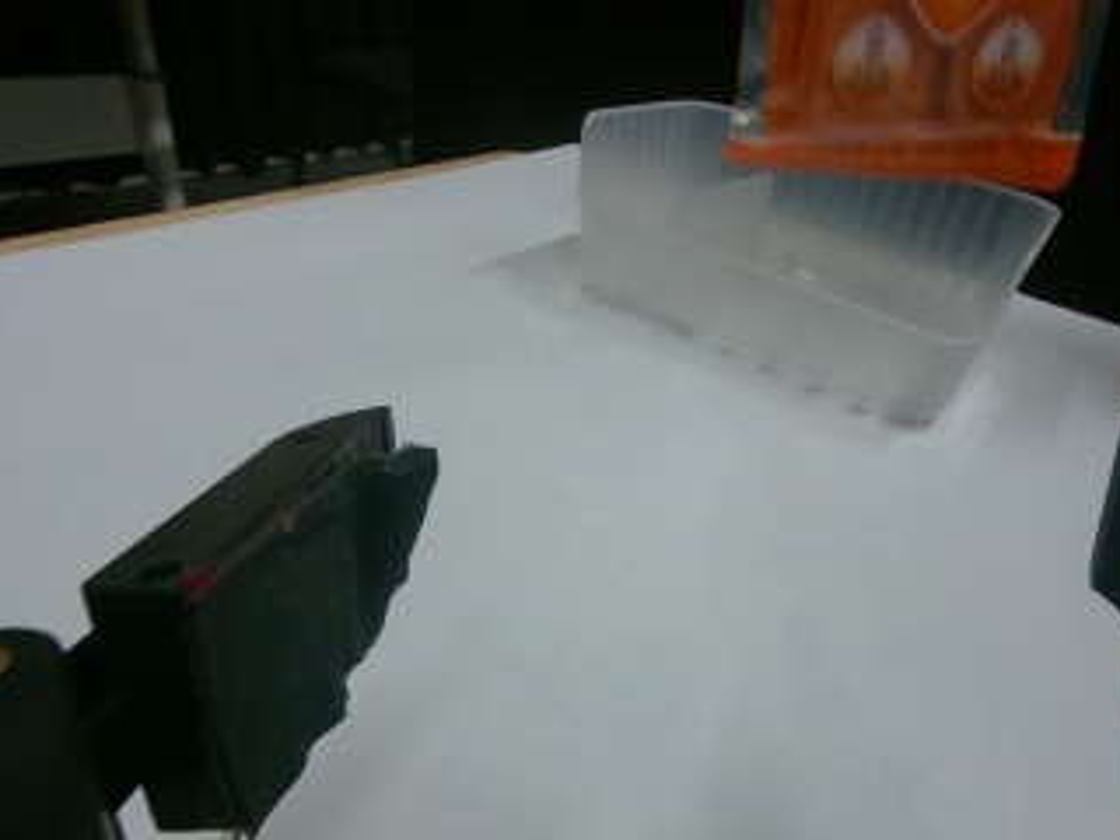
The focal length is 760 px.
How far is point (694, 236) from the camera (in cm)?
43.6
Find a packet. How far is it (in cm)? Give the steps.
Location: (908, 89)
Edges: (748, 66), (1085, 99)
Apparent size = √((1085 - 748)² + (99 - 66)²) = 339 px
Actual size ≈ 15.8 cm
Distance from the camera = focal length · actual size / apparent size = 760 · 15.8 / 339 = 35.4 cm
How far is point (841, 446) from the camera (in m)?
0.338
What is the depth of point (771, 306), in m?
0.365
